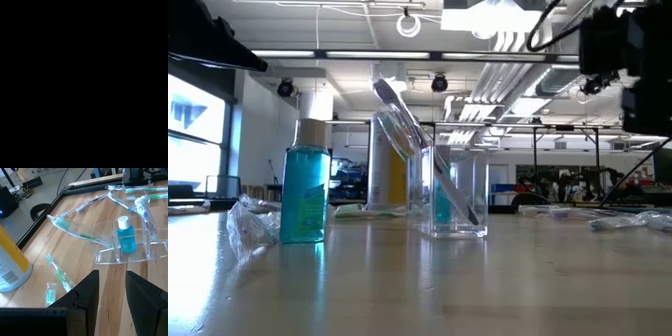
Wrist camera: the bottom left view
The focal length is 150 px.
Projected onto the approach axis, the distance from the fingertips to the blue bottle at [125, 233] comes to 23.2 centimetres.
